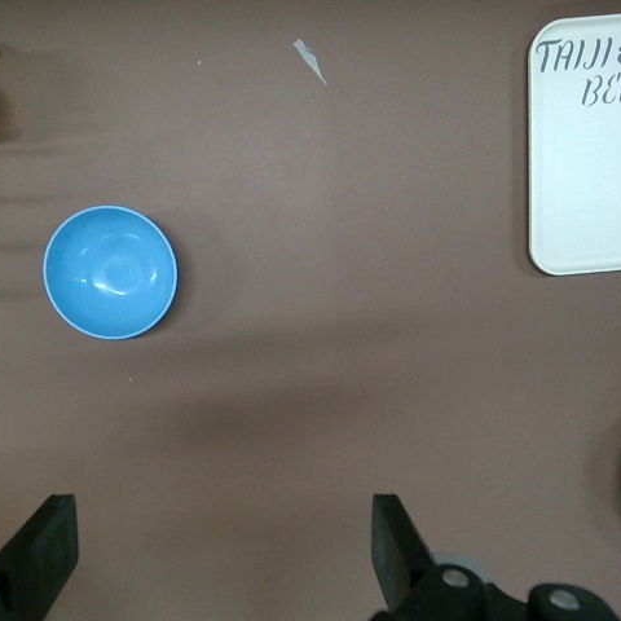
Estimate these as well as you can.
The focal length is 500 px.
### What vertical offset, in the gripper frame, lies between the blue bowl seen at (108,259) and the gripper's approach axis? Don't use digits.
nine centimetres up

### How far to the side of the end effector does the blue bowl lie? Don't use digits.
fifteen centimetres to the left

